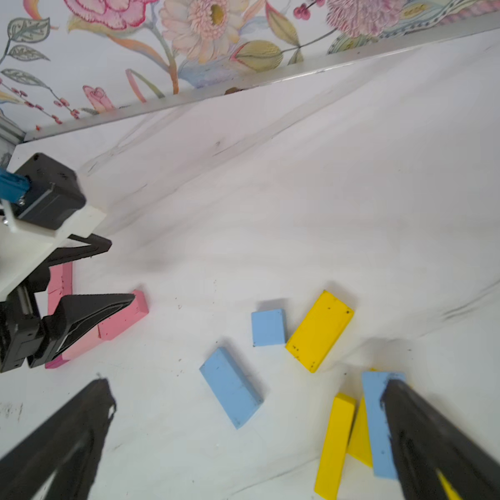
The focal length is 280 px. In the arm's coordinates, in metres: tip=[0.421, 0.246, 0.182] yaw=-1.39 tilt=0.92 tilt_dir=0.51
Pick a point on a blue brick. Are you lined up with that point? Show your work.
Blue brick: pixel (377, 424)
Going straight down, the gripper lands at: (320, 378)
Gap right in the image ~ 0.041 m
Gap up in the image ~ -0.025 m
Image right, in the arm's axes = (cos(yaw), sin(yaw)) = (cos(-1.39), sin(-1.39)) = (0.180, -0.984)
Image up, in the arm's axes = (-sin(yaw), cos(yaw)) = (0.984, 0.180)
Move = gap right * image right + gap up * image up = 0.041 * (0.180, -0.984) + (-0.025) * (0.984, 0.180) = (-0.017, -0.045) m
Target = tip + move = (0.421, 0.246) + (-0.017, -0.045) = (0.404, 0.201) m
Distance to move = sqrt((-0.017)**2 + (-0.045)**2) = 0.048 m
Lined up (within 0.02 m)? 0.048 >= 0.02, so no
